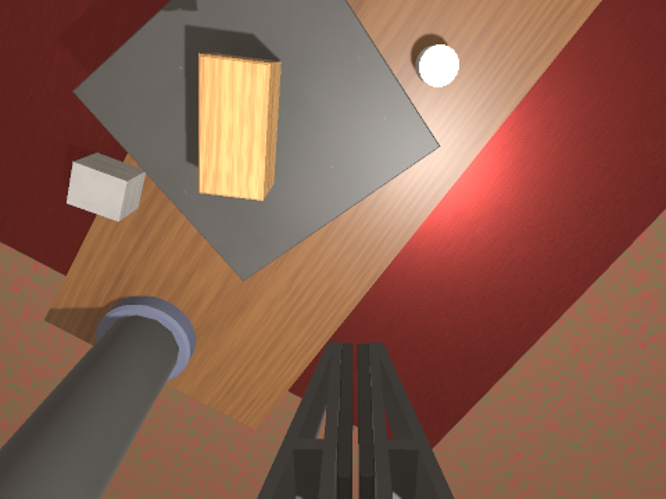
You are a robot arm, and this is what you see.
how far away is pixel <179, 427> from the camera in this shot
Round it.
173cm
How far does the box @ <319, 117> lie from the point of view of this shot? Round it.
28cm
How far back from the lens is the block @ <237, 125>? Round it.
25cm
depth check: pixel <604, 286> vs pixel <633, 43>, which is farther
pixel <604, 286>
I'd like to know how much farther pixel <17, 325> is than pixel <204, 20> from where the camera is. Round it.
132cm
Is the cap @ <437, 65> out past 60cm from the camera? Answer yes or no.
no
